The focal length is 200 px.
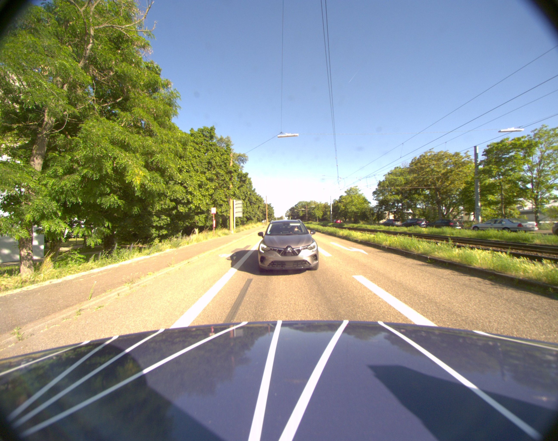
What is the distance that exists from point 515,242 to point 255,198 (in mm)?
41200

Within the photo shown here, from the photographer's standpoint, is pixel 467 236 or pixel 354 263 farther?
pixel 467 236

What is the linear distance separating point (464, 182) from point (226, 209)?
39.6 m

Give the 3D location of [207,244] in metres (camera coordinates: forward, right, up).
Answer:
(14.65, -5.43, -1.63)

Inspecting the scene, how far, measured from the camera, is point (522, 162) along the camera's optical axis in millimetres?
22893

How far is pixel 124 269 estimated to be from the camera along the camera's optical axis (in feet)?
23.8

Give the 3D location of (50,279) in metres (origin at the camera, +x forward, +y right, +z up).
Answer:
(5.66, -6.63, -1.65)

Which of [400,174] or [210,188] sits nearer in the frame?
[210,188]

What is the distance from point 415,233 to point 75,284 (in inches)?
896

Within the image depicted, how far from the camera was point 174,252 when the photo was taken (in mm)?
11176

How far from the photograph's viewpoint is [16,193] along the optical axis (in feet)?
16.7

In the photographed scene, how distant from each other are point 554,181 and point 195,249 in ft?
126

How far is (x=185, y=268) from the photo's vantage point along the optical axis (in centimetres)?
747

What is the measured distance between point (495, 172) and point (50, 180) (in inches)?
1591

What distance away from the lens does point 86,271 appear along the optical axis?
260 inches

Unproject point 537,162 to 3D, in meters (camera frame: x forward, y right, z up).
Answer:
(23.48, 30.83, 7.15)

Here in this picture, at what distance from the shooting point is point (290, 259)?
522cm

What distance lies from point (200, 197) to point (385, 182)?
40.8 meters

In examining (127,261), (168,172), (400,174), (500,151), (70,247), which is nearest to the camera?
(168,172)

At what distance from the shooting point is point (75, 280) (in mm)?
5961

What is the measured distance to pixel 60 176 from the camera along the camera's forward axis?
5848mm

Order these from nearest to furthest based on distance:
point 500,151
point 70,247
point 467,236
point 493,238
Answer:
point 493,238
point 467,236
point 500,151
point 70,247

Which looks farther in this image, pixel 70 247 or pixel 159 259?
pixel 70 247
